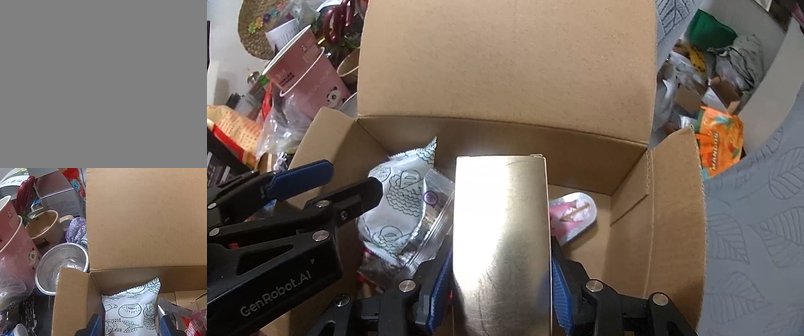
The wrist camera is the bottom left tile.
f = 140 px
The surface at (34, 192) sits 10.9 inches from the camera.
The box near (164, 207) sits 5.3 inches from the camera.
The white pouch near (130, 322) sits 5.3 inches from the camera.
The surface at (119, 294) sits 7.0 inches from the camera.
The surface at (111, 220) sits 5.8 inches from the camera.
The surface at (73, 208) sits 11.8 inches from the camera.
Measured in 3D, the distance from the box near (164, 207) to the white pouch near (130, 322) is 5.2 inches.
The surface at (98, 232) sits 5.9 inches from the camera.
